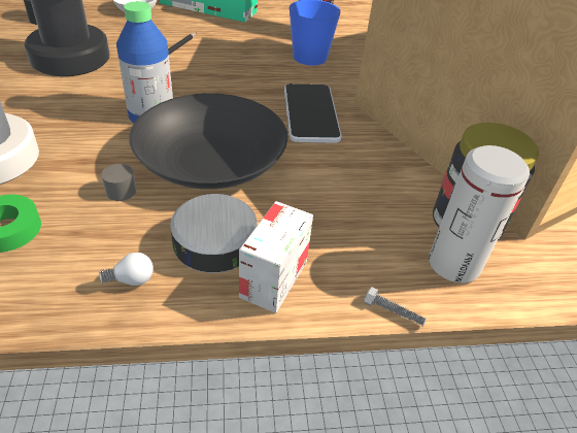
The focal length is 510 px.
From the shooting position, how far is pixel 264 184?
60.2 centimetres

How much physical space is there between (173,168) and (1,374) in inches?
35.20

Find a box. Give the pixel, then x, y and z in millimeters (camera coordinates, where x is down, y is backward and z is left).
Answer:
[274, 256], at (33, -429, 12)

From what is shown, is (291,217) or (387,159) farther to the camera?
(387,159)

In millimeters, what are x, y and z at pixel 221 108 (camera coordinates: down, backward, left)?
(-141, -668, 88)

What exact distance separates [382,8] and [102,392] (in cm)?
101.0

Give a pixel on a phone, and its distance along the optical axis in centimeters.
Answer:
(311, 113), 70.6 centimeters

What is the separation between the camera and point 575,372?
4.248ft

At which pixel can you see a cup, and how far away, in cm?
(312, 31), 78.0 cm

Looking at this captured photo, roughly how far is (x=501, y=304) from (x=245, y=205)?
268 mm

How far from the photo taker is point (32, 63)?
0.748m

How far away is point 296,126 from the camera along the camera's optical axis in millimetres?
681

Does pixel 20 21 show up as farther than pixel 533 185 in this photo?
Yes

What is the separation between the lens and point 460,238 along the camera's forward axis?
47.1 centimetres

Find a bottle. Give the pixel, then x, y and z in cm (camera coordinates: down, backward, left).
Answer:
[143,61], at (-18.5, -61.0, 17.3)

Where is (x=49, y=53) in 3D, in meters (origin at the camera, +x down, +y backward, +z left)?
(-0.233, -0.727, 0.340)

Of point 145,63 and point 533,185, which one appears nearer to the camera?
point 533,185

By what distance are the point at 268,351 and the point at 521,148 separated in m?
0.307

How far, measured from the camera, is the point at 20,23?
2.853 ft

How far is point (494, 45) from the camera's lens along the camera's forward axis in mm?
518

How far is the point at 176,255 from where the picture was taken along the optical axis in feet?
1.648
